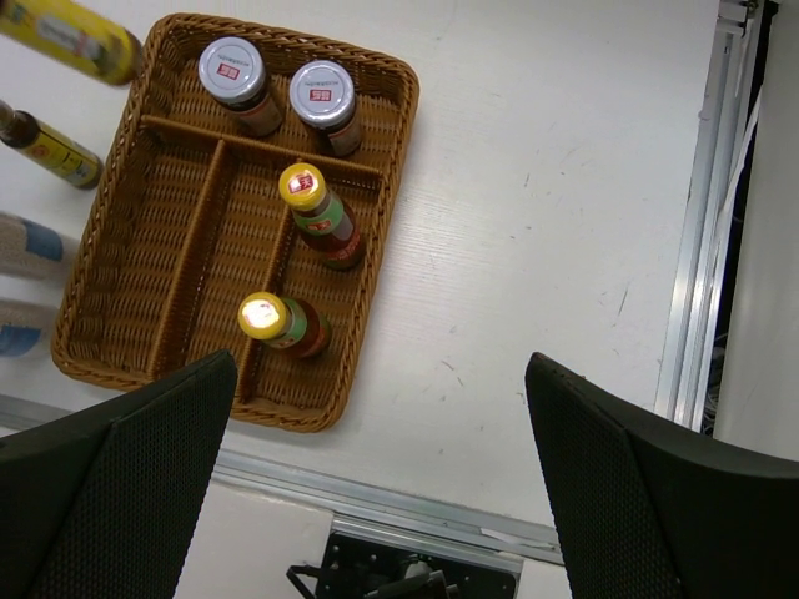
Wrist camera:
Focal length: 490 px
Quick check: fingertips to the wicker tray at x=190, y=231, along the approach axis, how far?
0.282 m
